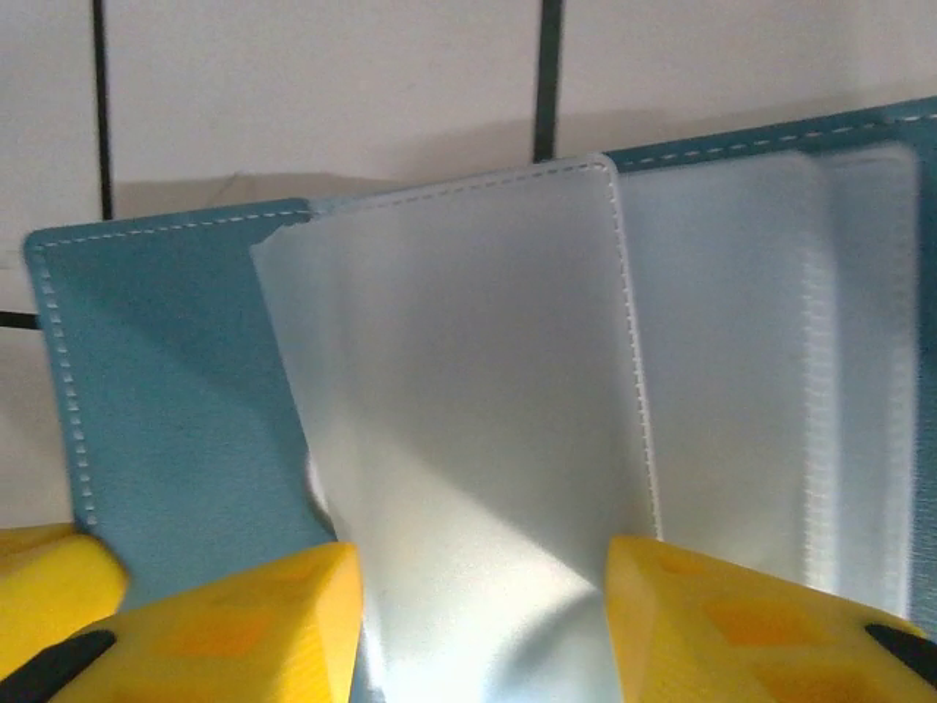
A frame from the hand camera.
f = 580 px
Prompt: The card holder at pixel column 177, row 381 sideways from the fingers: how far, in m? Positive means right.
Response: -0.058

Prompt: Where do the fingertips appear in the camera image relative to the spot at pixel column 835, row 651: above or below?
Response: above

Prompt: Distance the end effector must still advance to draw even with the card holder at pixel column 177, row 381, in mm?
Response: 29

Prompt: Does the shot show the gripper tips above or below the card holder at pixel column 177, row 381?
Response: below

